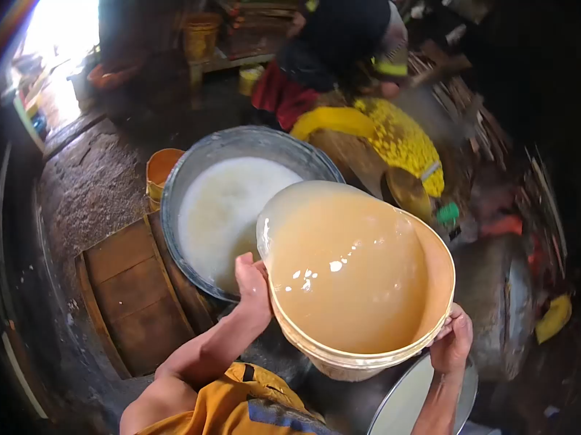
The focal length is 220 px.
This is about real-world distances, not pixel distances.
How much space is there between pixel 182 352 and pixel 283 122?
121.2 cm

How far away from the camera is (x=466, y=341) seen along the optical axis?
20.3 centimetres

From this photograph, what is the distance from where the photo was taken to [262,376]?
1.574ft

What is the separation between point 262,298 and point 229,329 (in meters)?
0.074

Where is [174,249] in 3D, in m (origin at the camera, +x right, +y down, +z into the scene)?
(-0.310, 0.083, 0.537)

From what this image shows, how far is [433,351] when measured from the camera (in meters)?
0.262

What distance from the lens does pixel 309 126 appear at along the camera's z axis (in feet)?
3.235

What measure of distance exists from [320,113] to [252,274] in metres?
0.838

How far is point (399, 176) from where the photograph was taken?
0.930m

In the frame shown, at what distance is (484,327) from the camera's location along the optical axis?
94.3 centimetres

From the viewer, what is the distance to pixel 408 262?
1.206 ft

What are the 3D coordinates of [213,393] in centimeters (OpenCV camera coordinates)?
(-11.0, 23.0, 21.5)

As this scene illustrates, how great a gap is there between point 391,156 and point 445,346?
3.935 ft

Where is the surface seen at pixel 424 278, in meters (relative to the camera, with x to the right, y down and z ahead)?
(0.260, 0.121, 0.368)

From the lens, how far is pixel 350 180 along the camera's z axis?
98.5cm

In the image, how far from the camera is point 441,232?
3.195 feet
